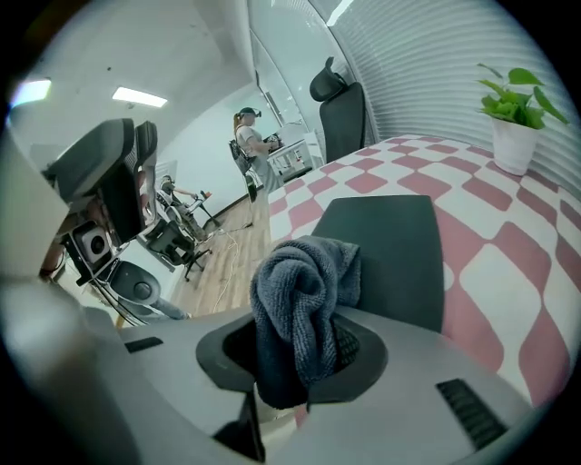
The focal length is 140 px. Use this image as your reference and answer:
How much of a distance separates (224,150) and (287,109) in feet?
6.642

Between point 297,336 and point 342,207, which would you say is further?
point 342,207

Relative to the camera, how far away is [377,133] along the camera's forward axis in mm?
570

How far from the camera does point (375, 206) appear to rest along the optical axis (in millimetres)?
172

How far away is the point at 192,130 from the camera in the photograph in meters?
2.432

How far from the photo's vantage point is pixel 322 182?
13.36 inches

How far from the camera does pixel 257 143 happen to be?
138.4cm

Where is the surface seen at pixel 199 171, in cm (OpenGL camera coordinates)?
(-242.0, 158.6, -300.2)

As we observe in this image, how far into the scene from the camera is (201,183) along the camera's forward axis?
3184 mm

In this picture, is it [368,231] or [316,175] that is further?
[316,175]

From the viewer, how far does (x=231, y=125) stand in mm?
2617

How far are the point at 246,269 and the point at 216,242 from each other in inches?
53.43

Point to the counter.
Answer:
(513, 273)

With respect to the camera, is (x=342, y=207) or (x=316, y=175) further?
(x=316, y=175)

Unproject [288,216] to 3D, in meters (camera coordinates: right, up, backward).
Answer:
(-0.008, 0.032, -0.283)

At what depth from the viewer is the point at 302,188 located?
363mm

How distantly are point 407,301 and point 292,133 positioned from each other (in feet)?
6.088

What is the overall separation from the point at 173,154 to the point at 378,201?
4458 mm
